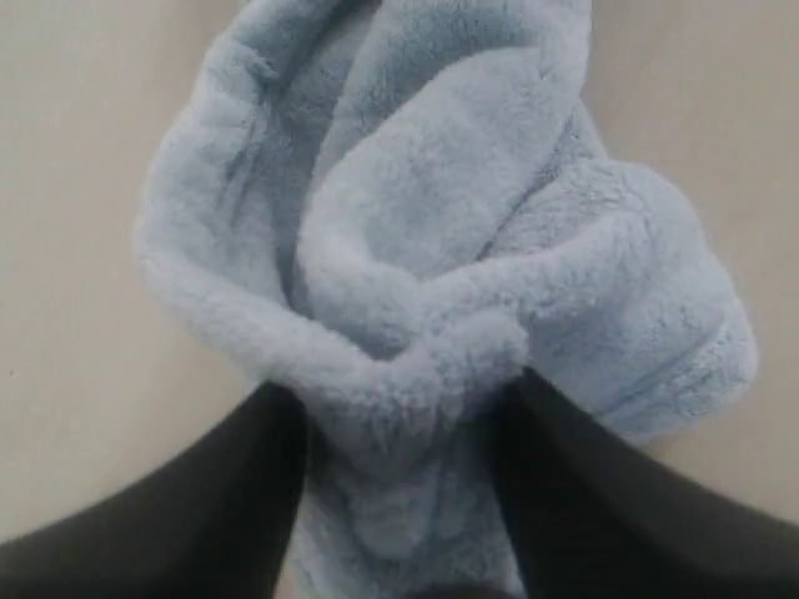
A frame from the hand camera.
Query: The distance from the gripper fingertips to the towel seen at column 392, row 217 is what?
[a] 0.026 m
[b] 0.049 m
Result: b
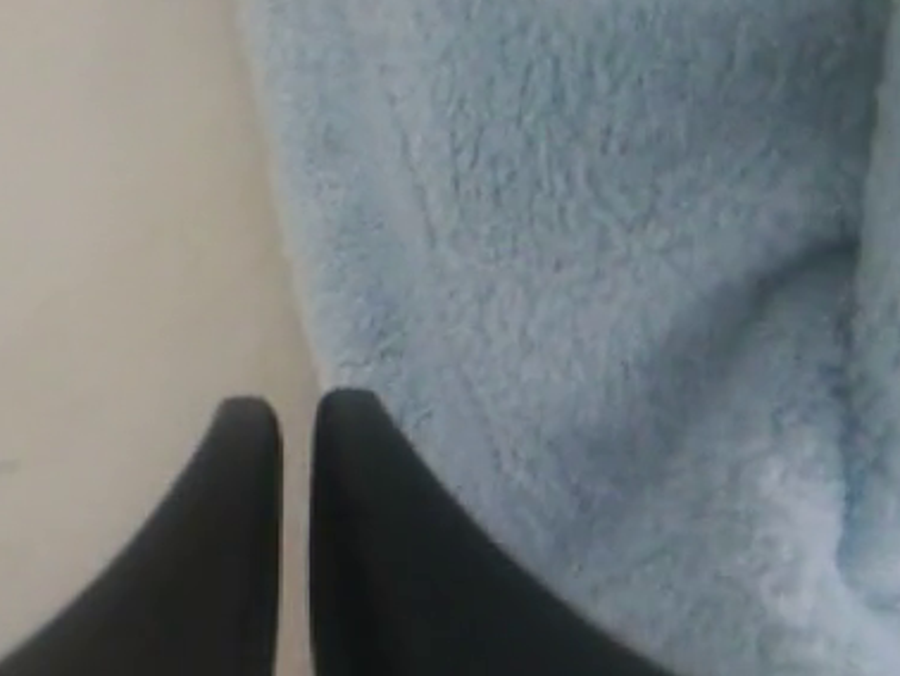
Query: The distance from the gripper fingertips to the towel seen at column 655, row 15 is what?
[a] 0.082 m
[b] 0.053 m
[c] 0.022 m
[d] 0.034 m
Result: a
